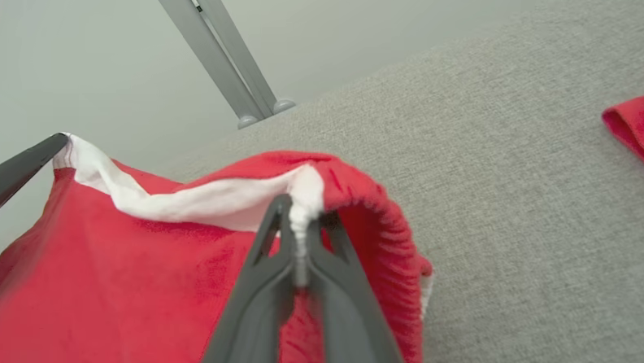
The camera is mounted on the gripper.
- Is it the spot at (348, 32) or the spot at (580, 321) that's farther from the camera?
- the spot at (348, 32)
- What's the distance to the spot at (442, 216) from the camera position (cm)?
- about 19 cm
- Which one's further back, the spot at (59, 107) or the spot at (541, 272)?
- the spot at (59, 107)
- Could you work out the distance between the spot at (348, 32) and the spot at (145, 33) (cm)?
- about 30 cm
